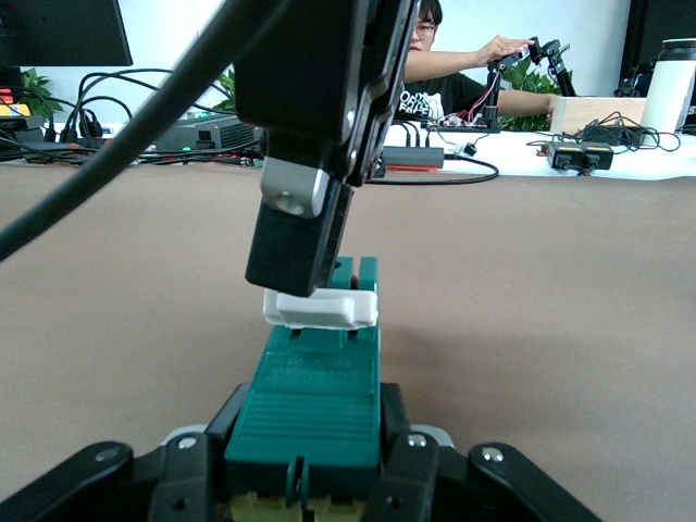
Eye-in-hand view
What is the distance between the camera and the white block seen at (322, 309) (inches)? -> Approximately 5.6 in.
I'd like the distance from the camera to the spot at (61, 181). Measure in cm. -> About 54.7 cm from the camera.
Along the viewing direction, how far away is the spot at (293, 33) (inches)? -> I'd estimate 3.9 in.
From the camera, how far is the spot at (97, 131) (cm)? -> Roughly 75.0 cm.
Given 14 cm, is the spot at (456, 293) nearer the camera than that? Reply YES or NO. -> NO
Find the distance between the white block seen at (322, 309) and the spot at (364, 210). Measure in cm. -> Just about 30.0 cm.
